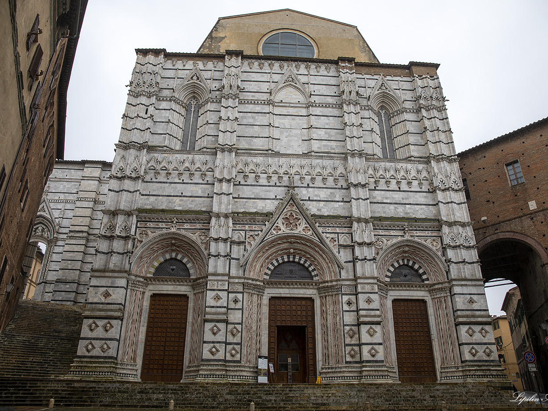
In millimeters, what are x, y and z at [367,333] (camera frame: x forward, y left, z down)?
(17485, -3888, 5304)

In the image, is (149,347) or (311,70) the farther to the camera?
(311,70)

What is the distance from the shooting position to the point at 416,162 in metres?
21.8

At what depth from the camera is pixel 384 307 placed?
18.6 metres

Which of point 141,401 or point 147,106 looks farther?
point 147,106

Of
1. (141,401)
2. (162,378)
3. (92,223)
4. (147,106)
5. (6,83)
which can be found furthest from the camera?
(92,223)

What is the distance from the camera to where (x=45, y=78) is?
14.9m

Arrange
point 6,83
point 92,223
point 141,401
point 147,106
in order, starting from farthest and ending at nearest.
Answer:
point 92,223, point 147,106, point 141,401, point 6,83

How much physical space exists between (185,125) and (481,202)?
56.7ft

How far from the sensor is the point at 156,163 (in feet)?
68.2

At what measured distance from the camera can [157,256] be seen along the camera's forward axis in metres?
19.1

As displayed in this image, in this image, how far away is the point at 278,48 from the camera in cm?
2715

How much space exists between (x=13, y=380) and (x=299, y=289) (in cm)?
1122

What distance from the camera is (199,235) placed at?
19.1m

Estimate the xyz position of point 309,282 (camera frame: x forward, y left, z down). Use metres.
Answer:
(19.02, -1.61, 3.45)

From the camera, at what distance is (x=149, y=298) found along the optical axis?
60.3 feet

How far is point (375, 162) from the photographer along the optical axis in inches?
854

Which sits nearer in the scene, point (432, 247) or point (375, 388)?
point (375, 388)

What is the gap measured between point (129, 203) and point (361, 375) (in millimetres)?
12542

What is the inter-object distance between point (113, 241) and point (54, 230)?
11302mm

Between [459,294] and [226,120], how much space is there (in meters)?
13.9

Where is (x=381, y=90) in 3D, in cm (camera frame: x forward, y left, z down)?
(2404, -612, -658)

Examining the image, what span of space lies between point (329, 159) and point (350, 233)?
4.17 m
